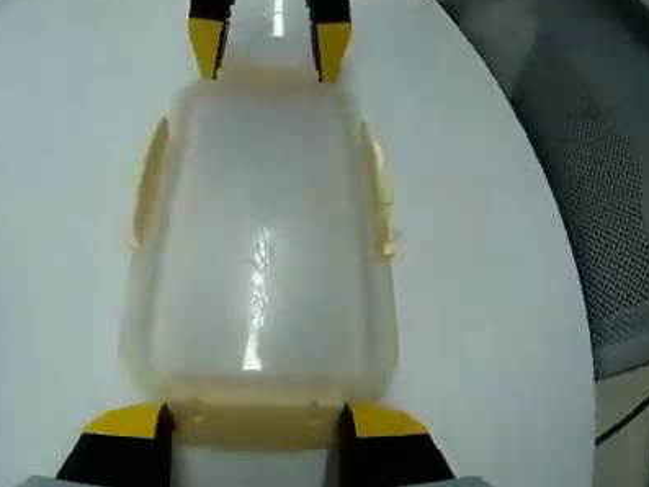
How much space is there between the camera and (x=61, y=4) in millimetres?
258

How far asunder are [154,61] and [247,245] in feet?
0.561

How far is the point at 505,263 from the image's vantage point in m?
0.169

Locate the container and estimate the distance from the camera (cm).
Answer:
(260, 257), 14.0 cm

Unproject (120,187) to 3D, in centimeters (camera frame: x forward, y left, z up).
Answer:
(15.2, 10.3, 2.9)

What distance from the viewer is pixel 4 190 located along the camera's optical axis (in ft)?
0.456

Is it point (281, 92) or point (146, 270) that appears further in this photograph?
point (281, 92)

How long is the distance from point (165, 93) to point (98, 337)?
0.152 meters

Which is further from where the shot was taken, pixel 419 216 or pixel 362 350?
pixel 419 216

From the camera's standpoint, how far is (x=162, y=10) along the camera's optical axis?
0.801 feet

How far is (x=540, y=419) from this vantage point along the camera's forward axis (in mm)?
133

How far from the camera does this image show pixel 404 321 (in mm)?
146

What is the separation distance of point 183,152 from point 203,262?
0.216 feet

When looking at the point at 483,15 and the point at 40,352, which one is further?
the point at 483,15

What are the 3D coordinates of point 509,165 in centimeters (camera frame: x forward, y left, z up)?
(20.5, -12.6, 5.1)

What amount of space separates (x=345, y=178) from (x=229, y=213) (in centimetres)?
6.1

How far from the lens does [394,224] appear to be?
16.7 cm

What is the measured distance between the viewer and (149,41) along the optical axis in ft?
0.709
